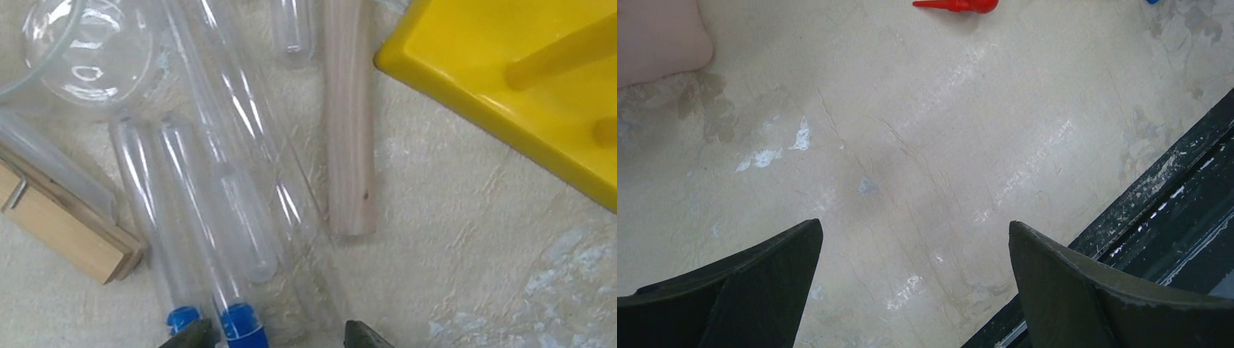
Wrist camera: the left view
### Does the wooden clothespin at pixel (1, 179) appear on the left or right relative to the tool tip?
Left

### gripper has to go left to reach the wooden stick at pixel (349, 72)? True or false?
False

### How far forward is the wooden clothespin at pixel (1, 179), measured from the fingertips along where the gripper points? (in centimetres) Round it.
4 centimeters

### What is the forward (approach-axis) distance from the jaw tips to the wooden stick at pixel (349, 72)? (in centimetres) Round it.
7 centimeters

